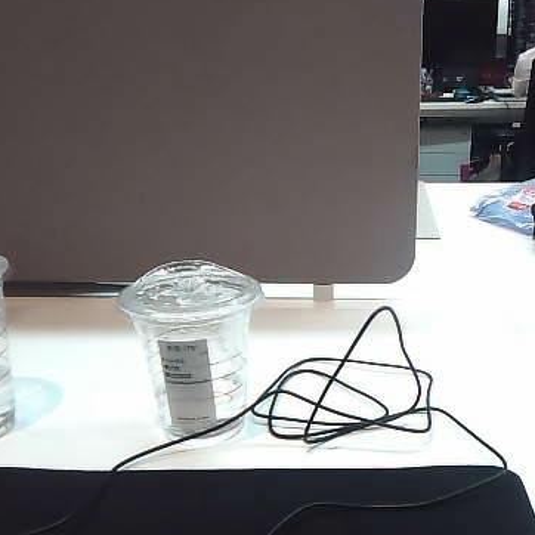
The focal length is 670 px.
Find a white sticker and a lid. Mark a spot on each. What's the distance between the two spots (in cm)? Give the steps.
White sticker: at (186, 362), depth ≈ 44.5 cm
Lid: at (182, 288), depth ≈ 46.3 cm
Offset in the image plane ≈ 5.0 cm
Depth offset = 46.3 − 44.5 = 1.8 cm
Total distance = √(offset in the image plane² + depth offset²) = √(5.0² + 1.8²) = 5.3 cm
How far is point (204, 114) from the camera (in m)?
0.673
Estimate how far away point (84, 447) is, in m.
0.475
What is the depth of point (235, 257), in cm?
74.0
